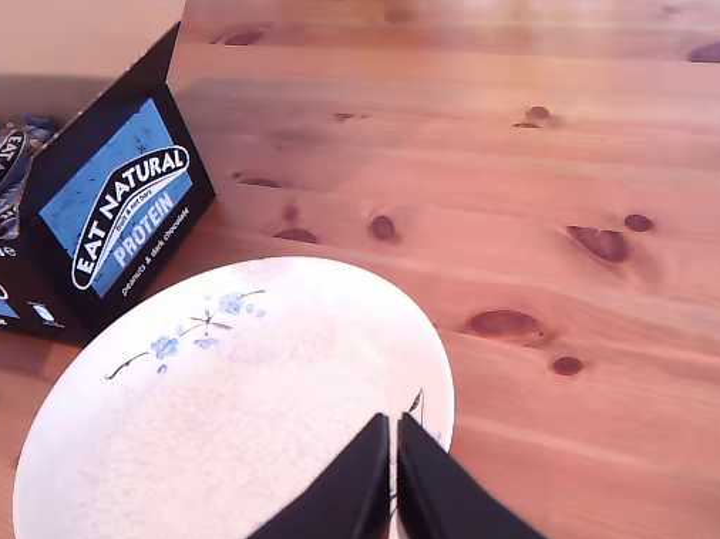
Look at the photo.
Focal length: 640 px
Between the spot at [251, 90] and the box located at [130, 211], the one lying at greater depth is the spot at [251, 90].
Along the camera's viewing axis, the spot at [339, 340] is 0.33 meters out.
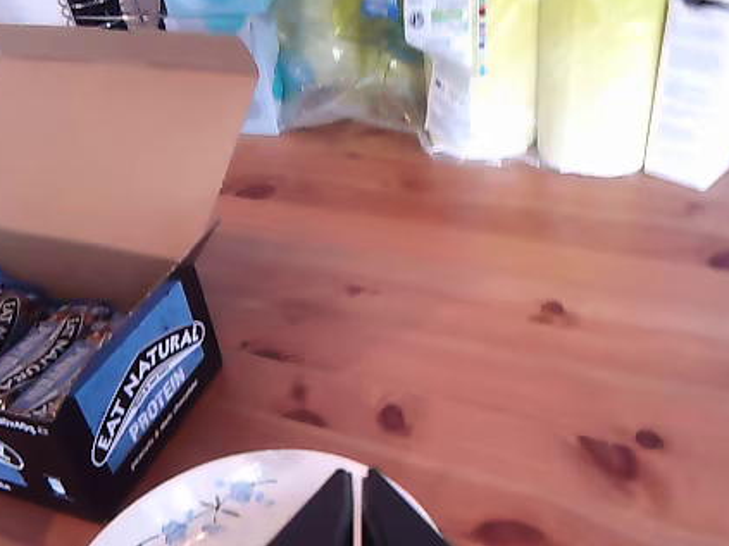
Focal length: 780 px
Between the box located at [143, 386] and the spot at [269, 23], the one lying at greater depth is the spot at [269, 23].
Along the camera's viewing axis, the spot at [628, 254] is 0.60 meters out.
